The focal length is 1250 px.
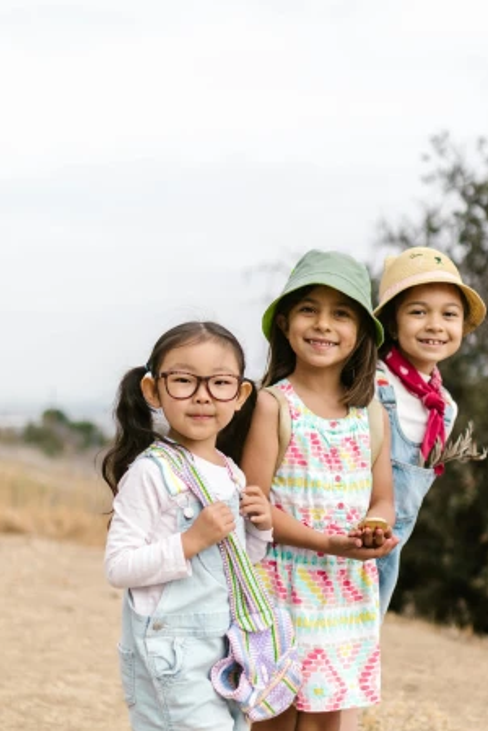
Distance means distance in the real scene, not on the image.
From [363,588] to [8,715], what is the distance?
2.35 meters

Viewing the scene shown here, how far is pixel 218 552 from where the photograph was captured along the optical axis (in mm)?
2998

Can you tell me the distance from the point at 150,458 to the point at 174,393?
17 cm

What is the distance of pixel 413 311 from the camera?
357 centimetres

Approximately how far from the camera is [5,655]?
6.23m

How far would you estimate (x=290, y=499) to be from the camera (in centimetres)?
325

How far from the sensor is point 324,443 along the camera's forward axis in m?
3.28

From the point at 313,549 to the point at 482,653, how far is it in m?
5.08

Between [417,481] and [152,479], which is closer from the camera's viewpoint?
[152,479]

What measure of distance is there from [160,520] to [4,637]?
3955 mm

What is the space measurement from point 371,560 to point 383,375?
540mm

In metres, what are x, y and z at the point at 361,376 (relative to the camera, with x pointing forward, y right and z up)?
(3.36, 0.32, -0.03)

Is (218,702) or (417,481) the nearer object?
(218,702)

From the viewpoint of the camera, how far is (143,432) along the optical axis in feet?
10.1

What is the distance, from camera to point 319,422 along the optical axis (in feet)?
10.8

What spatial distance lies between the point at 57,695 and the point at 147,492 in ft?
9.54

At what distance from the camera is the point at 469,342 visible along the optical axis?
9.14 meters

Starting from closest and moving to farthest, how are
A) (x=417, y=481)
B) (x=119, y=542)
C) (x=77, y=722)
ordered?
(x=119, y=542)
(x=417, y=481)
(x=77, y=722)

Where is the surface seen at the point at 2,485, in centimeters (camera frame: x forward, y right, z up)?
(1190, -227, -114)

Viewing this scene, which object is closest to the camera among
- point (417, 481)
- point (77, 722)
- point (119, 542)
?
point (119, 542)

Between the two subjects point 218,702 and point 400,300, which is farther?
point 400,300

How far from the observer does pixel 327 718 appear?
3279mm

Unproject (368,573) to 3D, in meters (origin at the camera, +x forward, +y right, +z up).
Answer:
(3.37, 0.34, -0.56)
